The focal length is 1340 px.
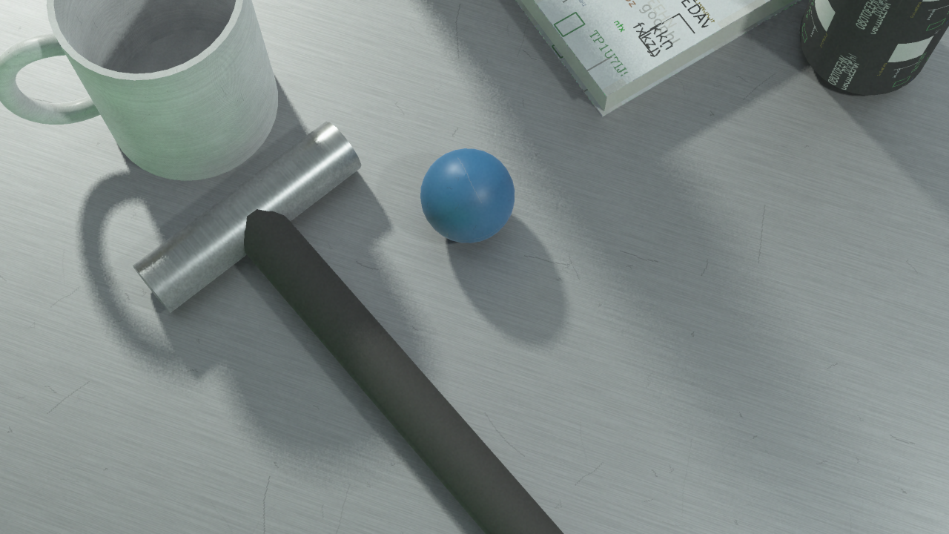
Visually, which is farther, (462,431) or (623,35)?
(623,35)

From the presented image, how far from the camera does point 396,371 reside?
0.57 meters

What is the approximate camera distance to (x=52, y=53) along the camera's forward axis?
1.854 ft

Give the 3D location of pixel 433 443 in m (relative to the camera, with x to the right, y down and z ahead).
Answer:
(-0.017, 0.074, 0.564)

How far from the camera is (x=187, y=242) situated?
594 mm

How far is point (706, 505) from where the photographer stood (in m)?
0.58

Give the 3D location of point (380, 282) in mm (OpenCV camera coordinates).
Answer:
(-43, 7, 615)

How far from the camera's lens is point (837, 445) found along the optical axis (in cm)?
58.7

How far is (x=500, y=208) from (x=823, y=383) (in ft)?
0.54

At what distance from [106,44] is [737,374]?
32.7cm

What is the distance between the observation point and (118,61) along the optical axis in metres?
0.64

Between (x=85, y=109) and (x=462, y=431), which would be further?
(x=85, y=109)

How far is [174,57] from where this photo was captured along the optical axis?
0.65m

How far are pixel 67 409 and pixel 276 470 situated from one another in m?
0.10

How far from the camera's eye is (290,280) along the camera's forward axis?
1.936 feet

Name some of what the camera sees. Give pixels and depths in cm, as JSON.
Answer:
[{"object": "ball", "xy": [467, 195], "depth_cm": 58.5}, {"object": "hammer", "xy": [339, 320], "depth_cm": 58.2}]

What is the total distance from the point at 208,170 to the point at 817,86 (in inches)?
11.59
